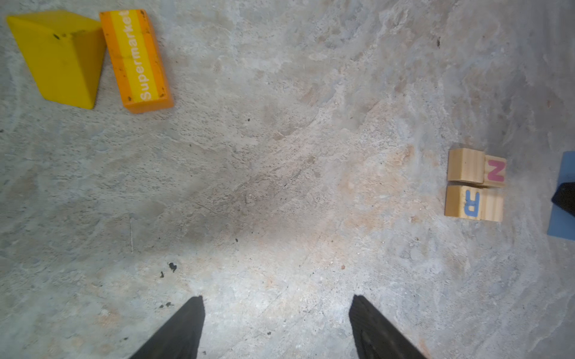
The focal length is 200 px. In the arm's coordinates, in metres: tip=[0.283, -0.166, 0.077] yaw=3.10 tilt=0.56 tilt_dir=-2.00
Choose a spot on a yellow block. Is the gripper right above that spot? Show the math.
Yellow block: pixel (128, 30)
Where the gripper would land: (255, 261)
Offset right in the image ≈ -0.086 m
Offset up in the image ≈ 0.151 m
Image right, in the arm's axes = (cos(yaw), sin(yaw)) = (cos(3.10), sin(3.10)) = (-0.999, 0.042)
Image up, in the arm's axes = (-sin(yaw), cos(yaw)) = (-0.042, -0.999)
Move = offset right · image right + offset up · image up = -0.086 · (-0.999, 0.042) + 0.151 · (-0.042, -0.999) = (0.080, -0.154) m
Target = tip + move = (0.283, -0.166) + (0.080, -0.154) = (0.363, -0.320) m
Length of the move = √(0.080² + (-0.154)²) = 0.174 m
Lined up (within 0.02 m)? 0.174 ≥ 0.02, so no
